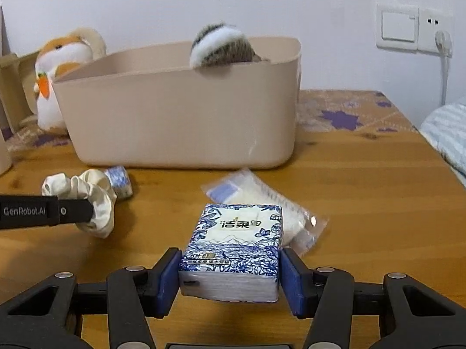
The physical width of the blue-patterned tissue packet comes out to 4.1 cm.
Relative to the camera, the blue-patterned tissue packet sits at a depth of 13.5 cm.
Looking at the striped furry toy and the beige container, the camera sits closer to the striped furry toy.
